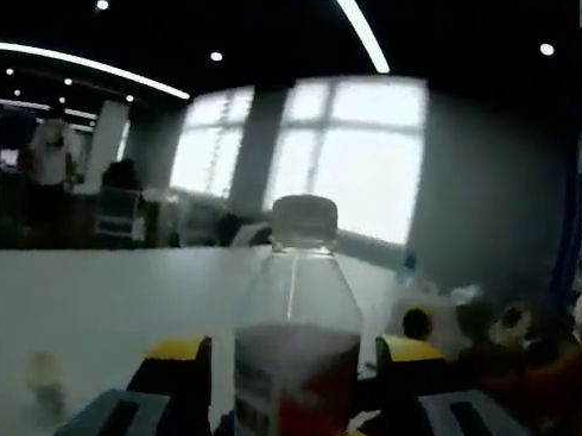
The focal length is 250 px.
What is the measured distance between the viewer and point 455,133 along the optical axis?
6.363 feet

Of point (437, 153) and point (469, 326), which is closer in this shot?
point (469, 326)

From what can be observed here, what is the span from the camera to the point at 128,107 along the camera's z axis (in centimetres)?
425.0

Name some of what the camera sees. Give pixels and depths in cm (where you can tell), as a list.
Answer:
- bottle [299,346]: 7.4 cm
- pale cup [44,376]

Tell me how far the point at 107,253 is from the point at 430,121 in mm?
2687

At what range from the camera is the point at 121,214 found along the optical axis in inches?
90.56

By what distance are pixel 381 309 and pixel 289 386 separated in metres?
1.01

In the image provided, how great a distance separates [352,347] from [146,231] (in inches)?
141.38

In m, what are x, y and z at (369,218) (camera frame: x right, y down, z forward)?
(0.775, -0.005, 2.396)

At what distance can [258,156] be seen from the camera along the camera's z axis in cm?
316.8

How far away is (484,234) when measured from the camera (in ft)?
5.79

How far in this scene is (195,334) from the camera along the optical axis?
1.702 feet

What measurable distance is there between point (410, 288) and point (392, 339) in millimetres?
1513

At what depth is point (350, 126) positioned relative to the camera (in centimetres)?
254.5

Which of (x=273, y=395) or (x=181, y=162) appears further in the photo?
(x=181, y=162)

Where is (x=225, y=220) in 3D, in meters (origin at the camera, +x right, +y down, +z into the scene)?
(-0.712, 0.021, 2.669)

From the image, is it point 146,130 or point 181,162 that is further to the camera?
point 146,130

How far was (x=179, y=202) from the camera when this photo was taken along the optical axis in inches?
123.56
